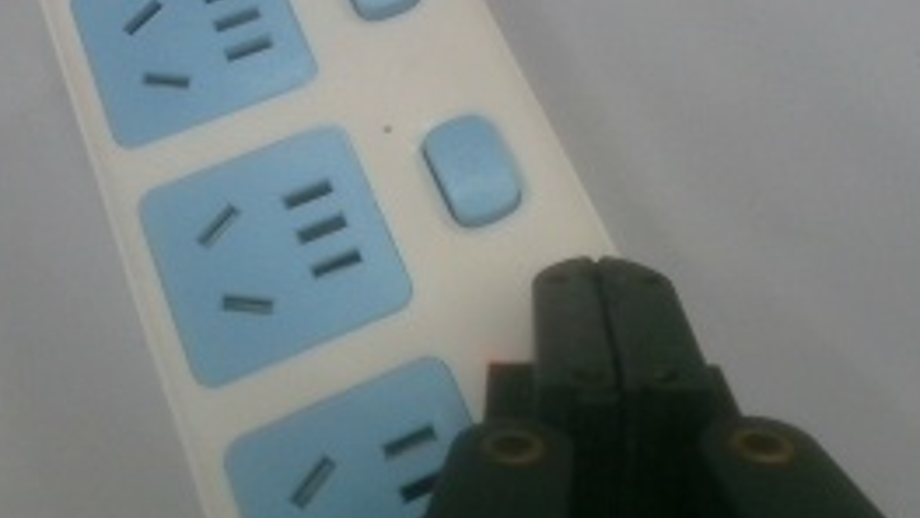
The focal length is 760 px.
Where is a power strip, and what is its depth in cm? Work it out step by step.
Position in the image: (344, 194)
Opposite edges: (129, 271), (550, 130)
Size in pixels = √((550 − 129)² + (271 − 130)²) = 444 px
Physical size ≈ 7.0 cm
Depth = focal length × physical size / size in pixels = 760 × 7.0 / 444 = 12.0 cm
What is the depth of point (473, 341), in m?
0.114
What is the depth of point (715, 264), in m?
0.152
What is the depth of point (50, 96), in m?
0.157
